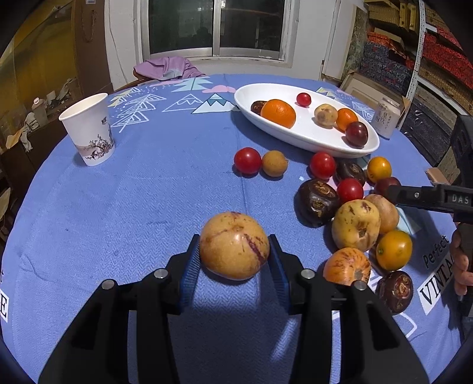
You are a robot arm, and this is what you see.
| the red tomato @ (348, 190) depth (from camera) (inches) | 6 |
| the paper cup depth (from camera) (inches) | 6 |
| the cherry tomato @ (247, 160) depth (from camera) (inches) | 7 |
